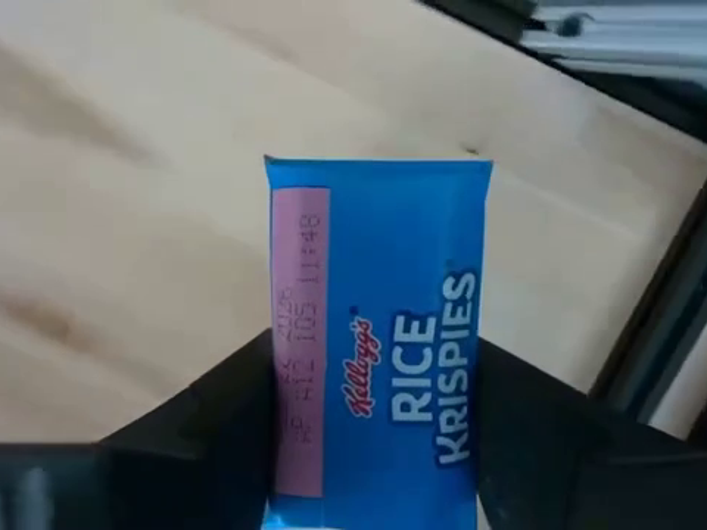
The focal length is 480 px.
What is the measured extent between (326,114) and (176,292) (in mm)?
117

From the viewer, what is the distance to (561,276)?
24.3 cm

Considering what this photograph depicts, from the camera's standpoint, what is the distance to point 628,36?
0.711ft

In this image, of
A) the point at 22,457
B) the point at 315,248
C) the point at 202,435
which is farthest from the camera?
the point at 315,248

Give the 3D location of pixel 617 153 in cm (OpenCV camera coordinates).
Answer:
(12.9, -5.5, 24.0)

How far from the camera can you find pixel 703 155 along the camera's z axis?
0.792 ft

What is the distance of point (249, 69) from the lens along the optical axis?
0.232m

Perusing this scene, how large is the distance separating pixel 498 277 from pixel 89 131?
0.713 ft

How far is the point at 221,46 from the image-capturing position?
231 mm

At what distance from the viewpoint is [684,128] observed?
0.787 ft

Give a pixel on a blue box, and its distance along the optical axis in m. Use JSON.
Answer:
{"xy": [379, 346], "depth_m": 0.082}

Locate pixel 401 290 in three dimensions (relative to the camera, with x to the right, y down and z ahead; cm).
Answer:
(0.8, 0.4, 8.1)

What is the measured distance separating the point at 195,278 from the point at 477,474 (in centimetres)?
18.4

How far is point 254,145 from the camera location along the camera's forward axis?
235mm

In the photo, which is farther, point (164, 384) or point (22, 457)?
point (164, 384)

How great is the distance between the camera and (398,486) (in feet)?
0.274

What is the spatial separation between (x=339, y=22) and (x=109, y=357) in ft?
0.669

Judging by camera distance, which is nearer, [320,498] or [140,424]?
[140,424]

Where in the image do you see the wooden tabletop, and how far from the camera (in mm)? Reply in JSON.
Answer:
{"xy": [75, 221], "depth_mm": 234}
